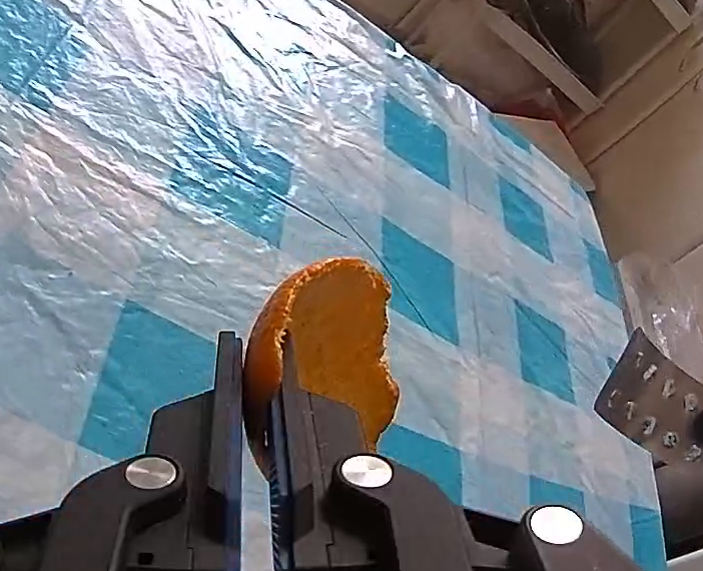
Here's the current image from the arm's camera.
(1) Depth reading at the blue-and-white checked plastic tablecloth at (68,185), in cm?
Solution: 20.1
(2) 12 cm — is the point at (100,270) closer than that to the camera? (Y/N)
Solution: N
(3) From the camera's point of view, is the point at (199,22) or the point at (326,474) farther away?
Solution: point at (199,22)
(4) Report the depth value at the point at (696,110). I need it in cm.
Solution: 100.2
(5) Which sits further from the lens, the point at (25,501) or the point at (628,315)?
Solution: point at (628,315)
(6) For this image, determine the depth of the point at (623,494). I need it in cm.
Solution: 35.6
